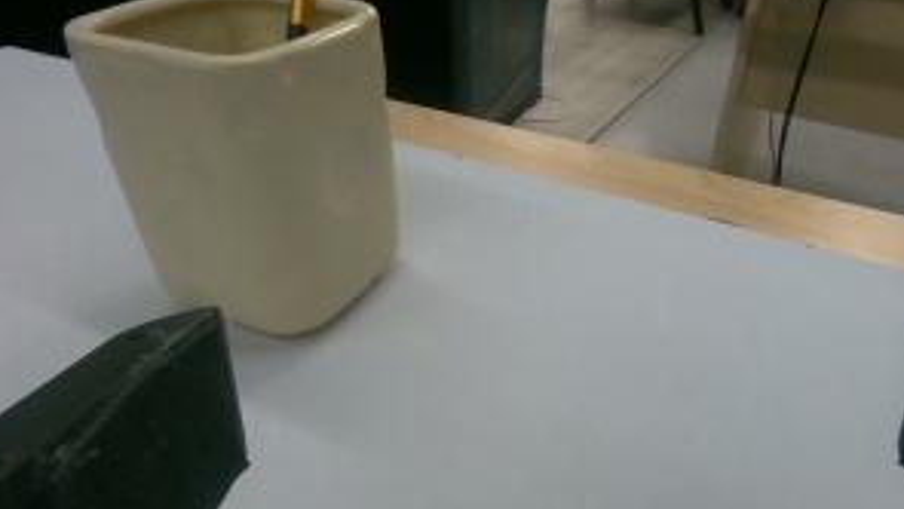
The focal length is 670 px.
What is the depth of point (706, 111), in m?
2.360
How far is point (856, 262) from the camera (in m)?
0.322
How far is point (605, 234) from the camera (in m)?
0.333
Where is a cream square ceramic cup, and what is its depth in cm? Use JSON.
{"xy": [240, 114], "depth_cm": 20.1}
